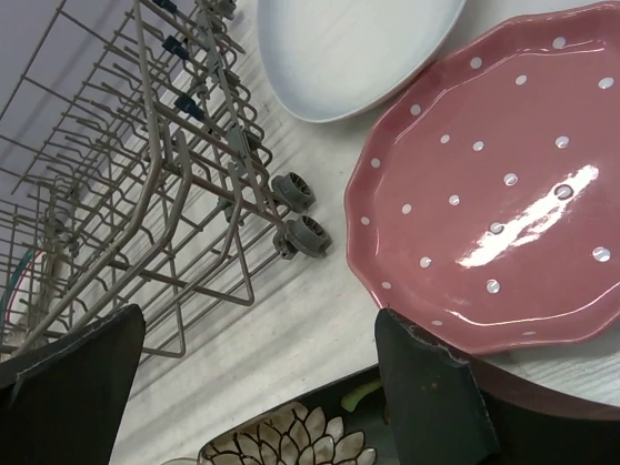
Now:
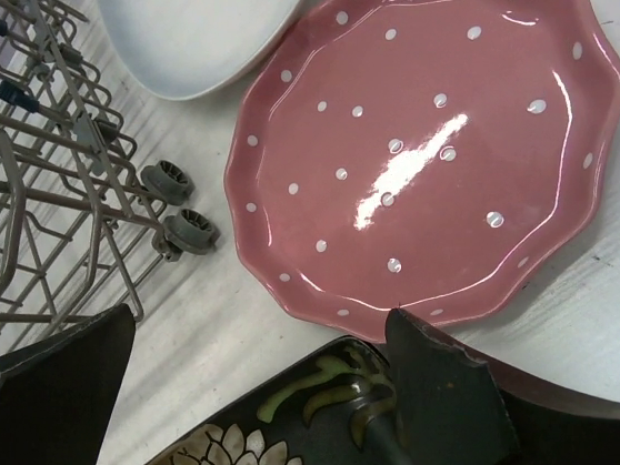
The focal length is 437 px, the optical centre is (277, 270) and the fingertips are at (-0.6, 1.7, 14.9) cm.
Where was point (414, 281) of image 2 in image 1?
[511, 303]
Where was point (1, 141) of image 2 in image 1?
[180, 137]
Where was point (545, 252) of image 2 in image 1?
out of view
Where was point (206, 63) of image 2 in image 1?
[343, 94]
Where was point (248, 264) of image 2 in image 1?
[355, 269]
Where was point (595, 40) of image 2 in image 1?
out of view
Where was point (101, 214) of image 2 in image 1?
[241, 205]
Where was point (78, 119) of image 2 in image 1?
[231, 128]
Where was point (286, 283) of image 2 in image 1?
[387, 290]
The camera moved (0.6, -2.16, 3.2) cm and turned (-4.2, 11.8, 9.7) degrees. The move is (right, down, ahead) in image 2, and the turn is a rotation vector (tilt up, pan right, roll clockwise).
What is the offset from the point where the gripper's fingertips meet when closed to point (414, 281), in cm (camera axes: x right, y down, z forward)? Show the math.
In image 1: (511, 303)
Lens distortion: small
With the camera's turn undone = (511, 303) rotated by (4.2, -11.8, -9.7) degrees = (405, 240)
Parallax in y = 240 - 281 = -41 px
Pixels from centre = 240 - 270 = -30 px
Depth = (focal length × move down - pixels from centre × move ahead) / parallax = (437 × (-2.16) - (-30) × 3.2) / (-41) = (-943.92 - (-96)) / (-41) = -847.92 / (-41) = 20.7 cm
Right of the camera = (x - centre x) × depth / focal length = (414 - 277) × 20.7 / 437 = 6.5 cm
Down from the camera = (y - centre y) × depth / focal length = (281 - 270) × 20.7 / 437 = 0.5 cm
Offset = (right, down, depth) - fingertips = (6.5, 0.5, 20.7) - (-0.6, 1.7, 14.9) = (7.1, -1.2, 5.8) cm
Between the fingers? no
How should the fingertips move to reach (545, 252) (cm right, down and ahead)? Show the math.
In image 1: out of view, so can't triangulate
Depth ≈ 16.7 cm
Right of the camera ≈ 10.4 cm
Down from the camera ≈ -0.7 cm
Offset = (right, down, depth) - fingertips = (10.4, -0.7, 16.7) - (-0.6, 1.7, 14.9) = (11.0, -2.4, 1.8) cm
Between the fingers? no
